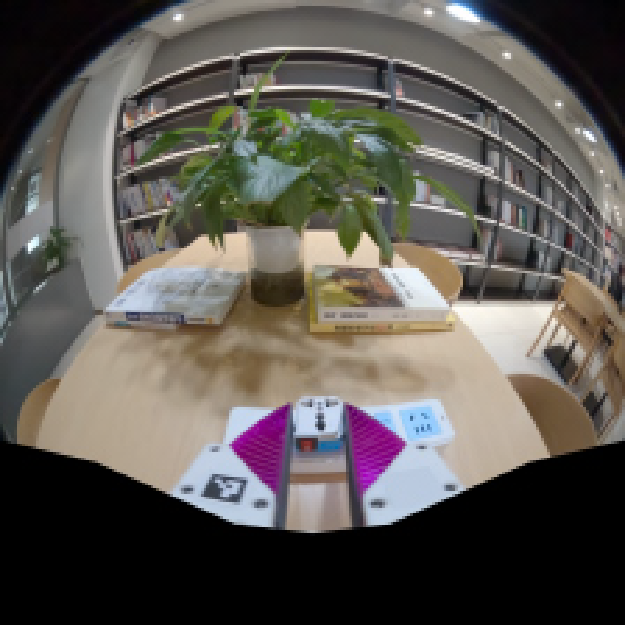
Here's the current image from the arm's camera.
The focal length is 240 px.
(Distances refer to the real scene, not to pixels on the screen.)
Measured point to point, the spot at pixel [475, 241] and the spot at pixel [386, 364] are 234.8cm apart.
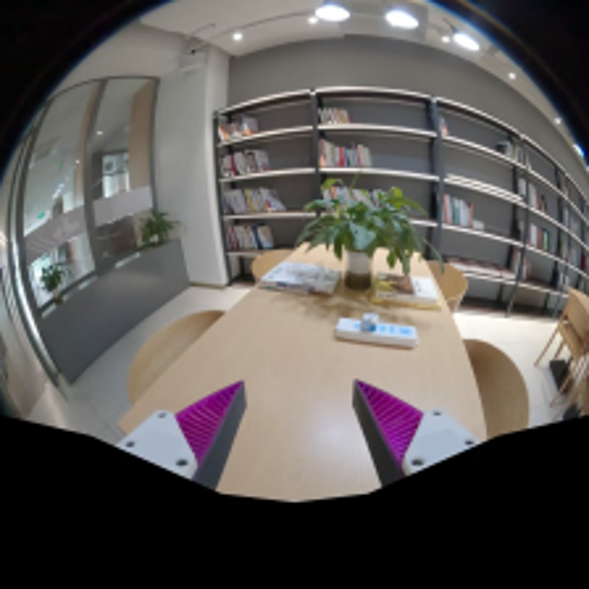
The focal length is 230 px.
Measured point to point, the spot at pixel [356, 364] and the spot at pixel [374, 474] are 24.8cm apart.
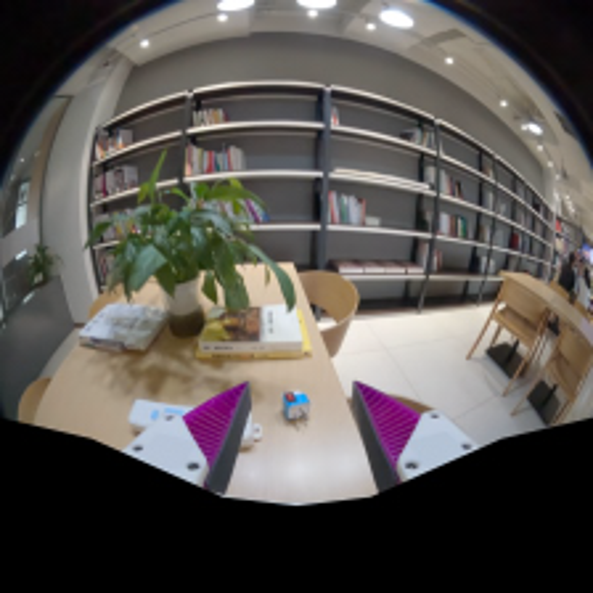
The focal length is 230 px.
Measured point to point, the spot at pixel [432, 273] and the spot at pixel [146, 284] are 235.6cm apart.
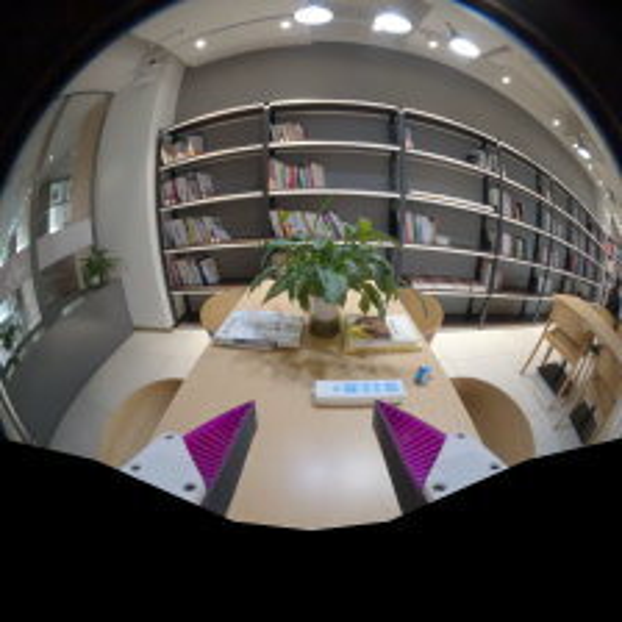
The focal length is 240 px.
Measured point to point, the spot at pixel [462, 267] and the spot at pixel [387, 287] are 224.4cm apart.
